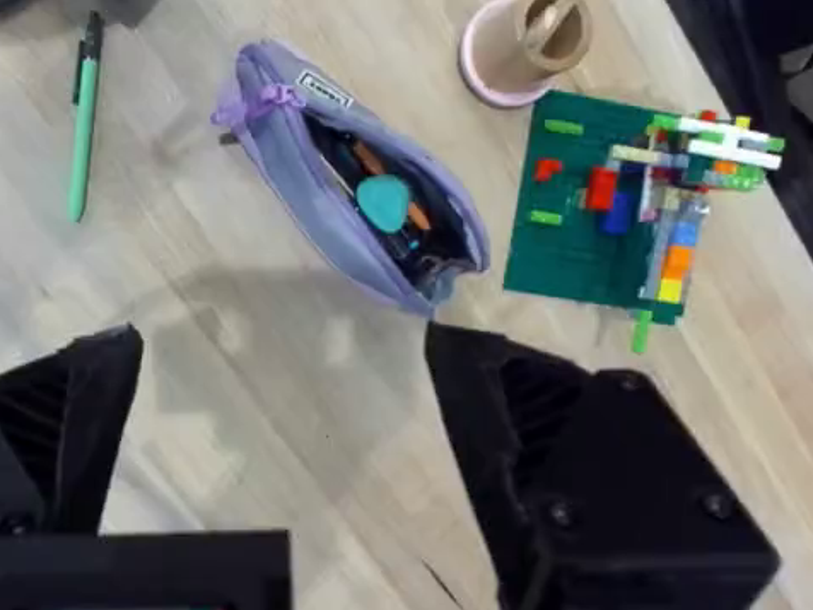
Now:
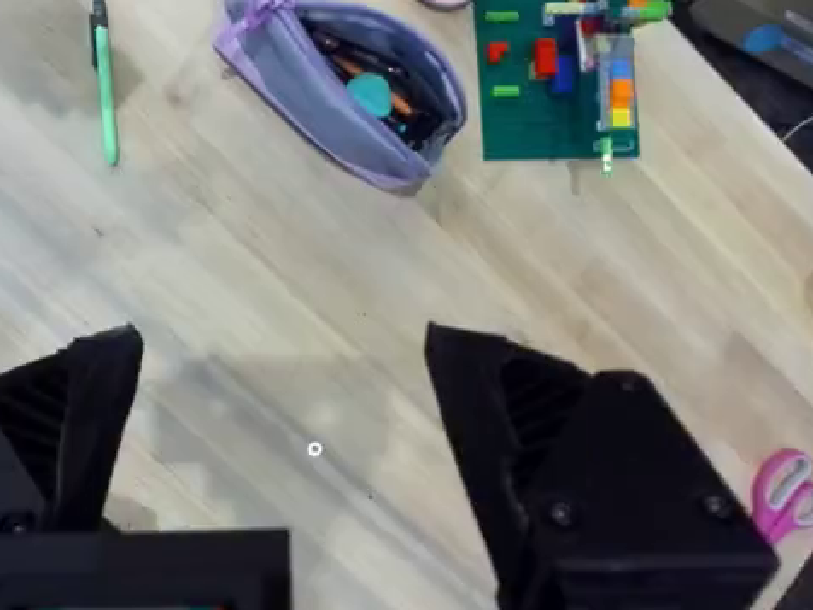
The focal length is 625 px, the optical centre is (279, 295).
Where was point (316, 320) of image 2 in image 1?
[271, 433]
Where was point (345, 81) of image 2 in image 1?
[355, 183]
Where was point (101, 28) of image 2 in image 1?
[91, 60]
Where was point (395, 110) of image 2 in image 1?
[410, 224]
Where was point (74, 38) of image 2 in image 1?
[57, 64]
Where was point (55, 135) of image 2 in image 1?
[15, 174]
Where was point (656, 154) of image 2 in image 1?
[702, 317]
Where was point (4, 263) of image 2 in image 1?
out of view
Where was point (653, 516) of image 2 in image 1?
on the gripper
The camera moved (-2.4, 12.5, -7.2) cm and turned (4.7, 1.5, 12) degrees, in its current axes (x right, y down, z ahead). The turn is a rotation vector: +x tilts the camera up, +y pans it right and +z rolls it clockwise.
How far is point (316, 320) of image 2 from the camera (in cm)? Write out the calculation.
In image 1: (271, 433)
Lens distortion: small
With the camera's turn undone = (271, 433) rotated by (-4.7, -1.5, -12) degrees = (289, 488)
Disparity in y = 488 - 320 = 168 px
Pixels from centre = 488 - 295 = 193 px
Depth = (focal length * move down - pixels from centre * move ahead) / disparity = (625 * 12.5 - 193 * (-7.2)) / 168 = (7812.5 - (-1389.6)) / 168 = 9202.1 / 168 = 54.8 cm
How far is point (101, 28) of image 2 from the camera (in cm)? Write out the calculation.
In image 1: (91, 60)
Lens distortion: small
With the camera's turn undone = (91, 60) rotated by (-4.7, -1.5, -12) degrees = (39, 159)
Disparity in y = 159 - 28 = 131 px
Pixels from centre = 159 - 295 = -136 px
Depth = (focal length * move down - pixels from centre * move ahead) / disparity = (625 * 12.5 - (-136) * (-7.2)) / 131 = (7812.5 - 979.2) / 131 = 6833.3 / 131 = 52.2 cm
